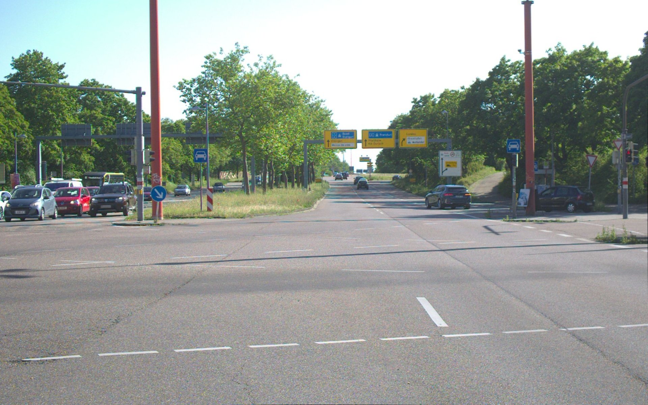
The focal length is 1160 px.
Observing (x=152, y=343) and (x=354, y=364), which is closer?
(x=354, y=364)

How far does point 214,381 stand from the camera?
9226 mm

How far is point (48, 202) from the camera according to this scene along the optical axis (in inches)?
2008

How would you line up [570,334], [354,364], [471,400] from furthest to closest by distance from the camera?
[570,334] > [354,364] > [471,400]

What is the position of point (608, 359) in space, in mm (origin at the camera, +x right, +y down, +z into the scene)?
(2587, 1447, 10426)

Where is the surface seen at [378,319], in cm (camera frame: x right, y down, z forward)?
(64, 138, 1326)

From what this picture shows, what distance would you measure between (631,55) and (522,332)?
209 ft

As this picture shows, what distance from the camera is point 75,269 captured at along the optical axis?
2050 cm

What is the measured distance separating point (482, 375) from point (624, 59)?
6546 centimetres

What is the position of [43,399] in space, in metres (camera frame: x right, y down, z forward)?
(-2.04, 1.46, 8.46)

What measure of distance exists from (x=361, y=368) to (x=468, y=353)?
1301 mm

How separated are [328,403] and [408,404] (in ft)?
1.88

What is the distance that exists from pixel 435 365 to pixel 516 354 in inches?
42.9

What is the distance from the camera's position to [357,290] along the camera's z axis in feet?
55.0

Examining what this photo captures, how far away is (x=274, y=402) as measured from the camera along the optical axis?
8474 mm

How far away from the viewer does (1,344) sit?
1127cm

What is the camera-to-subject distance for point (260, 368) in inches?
388

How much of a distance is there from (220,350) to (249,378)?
1.48m

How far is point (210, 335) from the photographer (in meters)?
11.9

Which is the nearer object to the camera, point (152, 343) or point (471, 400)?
point (471, 400)

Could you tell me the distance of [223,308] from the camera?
1421 centimetres

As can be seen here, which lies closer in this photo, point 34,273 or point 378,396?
point 378,396

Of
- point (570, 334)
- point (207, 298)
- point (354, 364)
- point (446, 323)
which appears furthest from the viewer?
point (207, 298)
